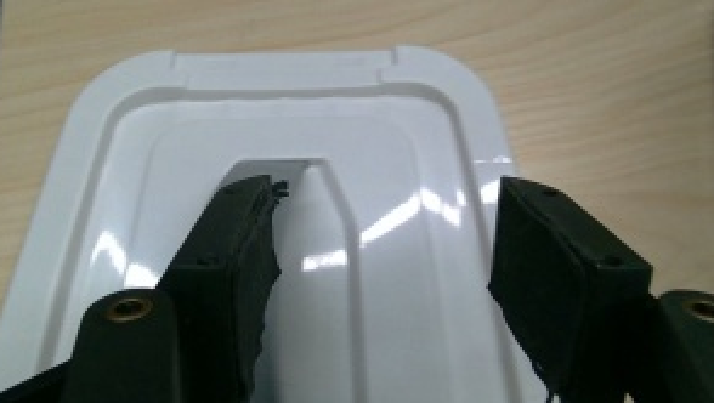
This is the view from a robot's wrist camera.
Point to a white plastic lid, then give the depth in millimeters. Return JSON.
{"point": [190, 110], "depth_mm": 215}
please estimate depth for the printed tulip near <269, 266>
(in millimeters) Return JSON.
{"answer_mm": null}
